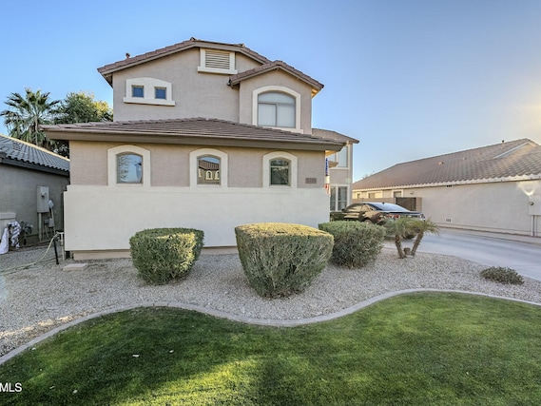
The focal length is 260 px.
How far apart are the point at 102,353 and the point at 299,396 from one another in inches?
101

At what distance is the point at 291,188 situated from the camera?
9588mm

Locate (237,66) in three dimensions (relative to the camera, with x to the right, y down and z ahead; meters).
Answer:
(-1.55, -6.34, 12.07)

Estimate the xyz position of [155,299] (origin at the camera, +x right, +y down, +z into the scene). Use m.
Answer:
(-2.31, 1.92, 5.17)

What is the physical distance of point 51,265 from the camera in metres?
7.53

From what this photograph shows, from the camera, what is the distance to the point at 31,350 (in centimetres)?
342

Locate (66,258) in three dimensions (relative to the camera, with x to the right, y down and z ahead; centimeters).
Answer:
(-665, 178, 823)

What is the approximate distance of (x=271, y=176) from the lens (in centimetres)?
945

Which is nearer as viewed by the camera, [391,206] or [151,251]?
[151,251]

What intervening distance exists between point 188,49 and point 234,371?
12.6m

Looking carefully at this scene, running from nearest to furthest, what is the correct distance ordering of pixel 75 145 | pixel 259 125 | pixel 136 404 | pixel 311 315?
pixel 136 404, pixel 311 315, pixel 75 145, pixel 259 125

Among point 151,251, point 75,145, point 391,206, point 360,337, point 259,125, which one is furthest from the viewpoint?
point 391,206

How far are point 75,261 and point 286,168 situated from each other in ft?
24.7

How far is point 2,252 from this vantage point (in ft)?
29.9

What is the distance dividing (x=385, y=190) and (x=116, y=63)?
22.7 m

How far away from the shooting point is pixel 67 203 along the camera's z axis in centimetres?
769

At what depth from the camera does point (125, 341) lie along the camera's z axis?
11.8 feet

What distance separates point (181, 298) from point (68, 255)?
5779 mm

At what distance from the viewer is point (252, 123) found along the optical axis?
1156 cm

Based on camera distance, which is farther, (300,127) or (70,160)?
(300,127)

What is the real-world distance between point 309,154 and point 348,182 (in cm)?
1252

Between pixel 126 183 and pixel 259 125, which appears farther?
pixel 259 125

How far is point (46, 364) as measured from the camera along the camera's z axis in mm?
3084
